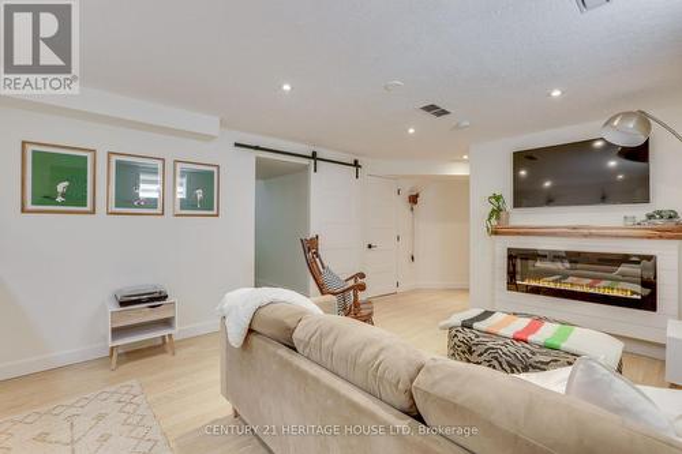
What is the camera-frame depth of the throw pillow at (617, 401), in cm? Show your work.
Edge pixels: (567, 381), (681, 429)
Actual span across the view ≈ 33.9 cm
Span in pixels = √((681 - 567)² + (429 - 381)²) = 124 px
Focal length ≈ 310 px
Depth = focal length × actual span / span in pixels = 310 × 33.9 / 124 = 84.8 cm
